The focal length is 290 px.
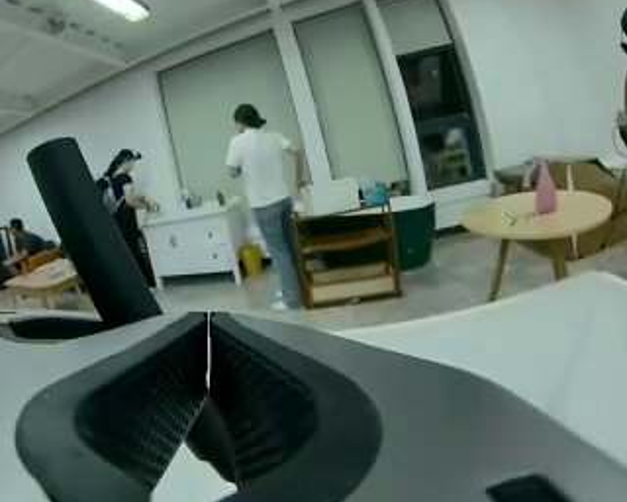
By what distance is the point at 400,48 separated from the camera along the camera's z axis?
273.4 cm

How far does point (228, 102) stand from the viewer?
2841mm

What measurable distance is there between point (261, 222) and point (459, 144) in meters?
2.338

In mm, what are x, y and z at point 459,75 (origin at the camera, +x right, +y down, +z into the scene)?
(1659, -1711, 2831)

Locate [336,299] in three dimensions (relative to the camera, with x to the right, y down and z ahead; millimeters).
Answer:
(159, 333, 2197)

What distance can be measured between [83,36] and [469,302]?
3.844 metres

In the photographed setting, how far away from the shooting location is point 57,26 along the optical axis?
47.00 inches

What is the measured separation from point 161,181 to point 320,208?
2047 mm

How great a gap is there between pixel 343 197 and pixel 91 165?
125.11 inches

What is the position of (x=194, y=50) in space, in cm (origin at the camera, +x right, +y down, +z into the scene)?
(-121.4, -219.7, 259.1)

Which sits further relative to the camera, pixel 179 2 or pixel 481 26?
pixel 481 26

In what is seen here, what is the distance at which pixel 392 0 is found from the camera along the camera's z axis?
8.428 feet

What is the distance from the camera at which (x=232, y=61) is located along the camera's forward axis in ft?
8.900

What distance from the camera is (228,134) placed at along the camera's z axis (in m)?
2.937

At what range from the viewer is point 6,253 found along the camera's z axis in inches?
122.39

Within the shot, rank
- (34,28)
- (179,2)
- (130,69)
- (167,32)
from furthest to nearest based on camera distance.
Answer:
(130,69) > (167,32) > (179,2) > (34,28)

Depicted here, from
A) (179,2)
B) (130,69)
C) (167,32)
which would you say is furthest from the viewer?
(130,69)

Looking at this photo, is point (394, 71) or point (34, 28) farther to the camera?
point (394, 71)

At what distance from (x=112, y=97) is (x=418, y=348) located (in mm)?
3843

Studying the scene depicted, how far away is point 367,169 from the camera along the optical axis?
3.118 metres

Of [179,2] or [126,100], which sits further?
[126,100]

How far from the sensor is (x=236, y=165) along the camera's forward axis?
74.72 inches

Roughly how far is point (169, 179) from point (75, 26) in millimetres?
1936
